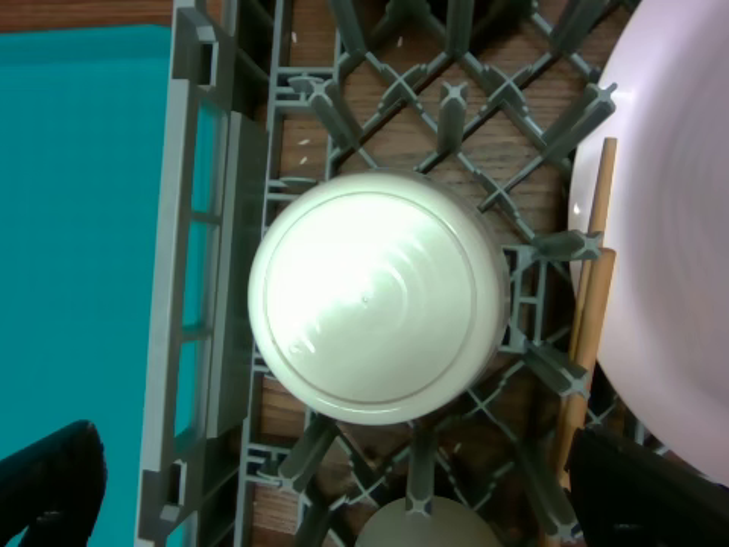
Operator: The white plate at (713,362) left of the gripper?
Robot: no
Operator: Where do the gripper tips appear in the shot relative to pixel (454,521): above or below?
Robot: above
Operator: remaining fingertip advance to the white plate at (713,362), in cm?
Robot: 11.5 centimeters
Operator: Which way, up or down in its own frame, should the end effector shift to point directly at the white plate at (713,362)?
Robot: down
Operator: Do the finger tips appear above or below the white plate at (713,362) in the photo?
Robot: below
